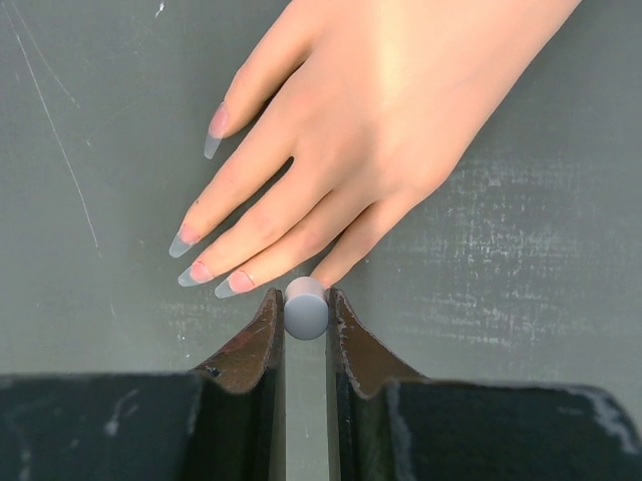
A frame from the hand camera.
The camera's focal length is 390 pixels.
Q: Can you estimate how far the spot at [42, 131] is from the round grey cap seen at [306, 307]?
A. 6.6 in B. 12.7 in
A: A
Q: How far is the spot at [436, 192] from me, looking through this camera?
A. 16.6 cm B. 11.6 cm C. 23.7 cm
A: A
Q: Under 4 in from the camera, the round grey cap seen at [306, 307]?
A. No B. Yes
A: A
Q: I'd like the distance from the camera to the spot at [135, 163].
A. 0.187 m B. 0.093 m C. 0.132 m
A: A
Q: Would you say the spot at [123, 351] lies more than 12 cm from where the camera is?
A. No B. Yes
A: B
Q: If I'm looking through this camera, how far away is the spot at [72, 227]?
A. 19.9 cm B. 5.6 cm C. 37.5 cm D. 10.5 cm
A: A
